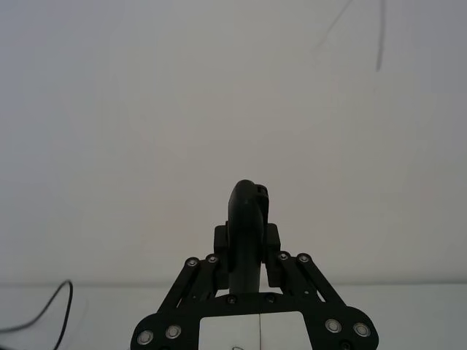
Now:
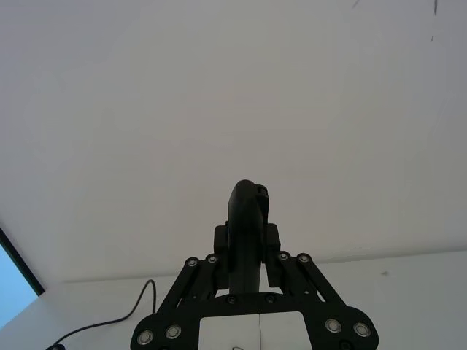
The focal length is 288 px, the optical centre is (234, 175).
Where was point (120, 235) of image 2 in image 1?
[41, 231]
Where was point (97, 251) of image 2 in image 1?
[9, 246]
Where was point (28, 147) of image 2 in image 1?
out of view
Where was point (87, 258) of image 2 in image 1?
out of view
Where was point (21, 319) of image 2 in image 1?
out of view
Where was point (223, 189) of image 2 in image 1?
[163, 195]
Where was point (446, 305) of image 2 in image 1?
hidden
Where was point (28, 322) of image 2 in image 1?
out of view
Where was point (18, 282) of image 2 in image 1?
out of view
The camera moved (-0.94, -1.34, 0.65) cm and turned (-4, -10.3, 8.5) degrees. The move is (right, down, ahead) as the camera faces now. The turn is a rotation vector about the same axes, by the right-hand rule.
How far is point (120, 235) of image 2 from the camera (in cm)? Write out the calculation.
In image 1: (41, 231)
Lens distortion: small
Without the rotation = (41, 231) rotated by (4, 10.3, -8.5) degrees = (118, 228)
Shift in y = 228 - 235 = -7 px, too small to triangulate
Depth ≈ 60.9 cm
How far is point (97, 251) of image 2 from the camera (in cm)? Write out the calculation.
In image 1: (9, 246)
Lens distortion: small
Without the rotation = (9, 246) rotated by (4, 10.3, -8.5) degrees = (95, 243)
Shift in y = 243 - 251 = -8 px, too small to triangulate
Depth ≈ 64.5 cm
